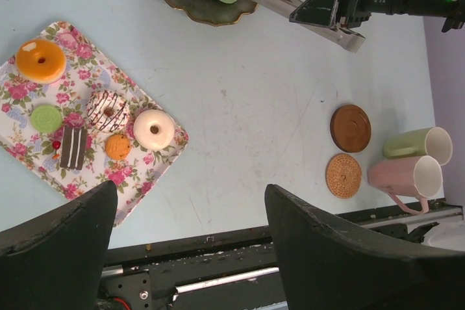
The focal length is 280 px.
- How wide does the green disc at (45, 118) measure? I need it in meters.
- 0.046 m
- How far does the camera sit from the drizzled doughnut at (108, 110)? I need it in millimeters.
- 446 mm
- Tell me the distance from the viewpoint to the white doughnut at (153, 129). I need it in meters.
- 0.482 m
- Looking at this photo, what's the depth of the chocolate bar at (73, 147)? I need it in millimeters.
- 428 mm
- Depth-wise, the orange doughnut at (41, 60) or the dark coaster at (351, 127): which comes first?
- the orange doughnut
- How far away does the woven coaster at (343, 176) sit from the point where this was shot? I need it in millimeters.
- 616 mm
